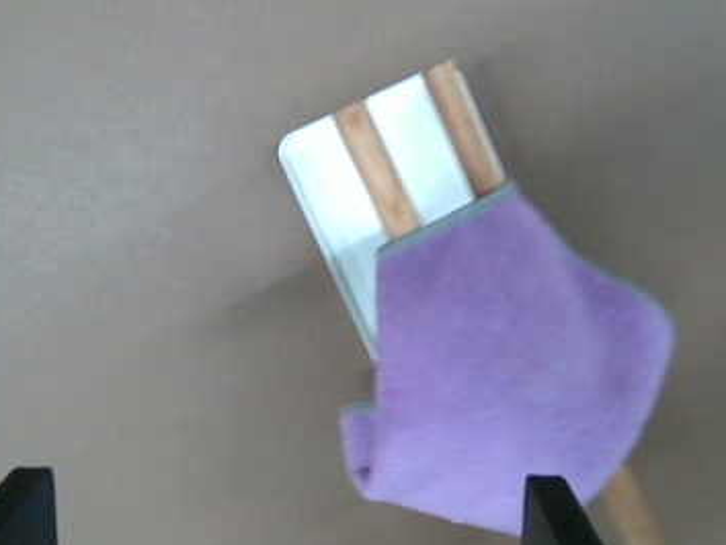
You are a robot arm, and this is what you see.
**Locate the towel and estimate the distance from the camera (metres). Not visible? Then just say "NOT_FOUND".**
(511, 384), 0.316 m

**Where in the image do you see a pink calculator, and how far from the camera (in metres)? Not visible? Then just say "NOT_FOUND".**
NOT_FOUND

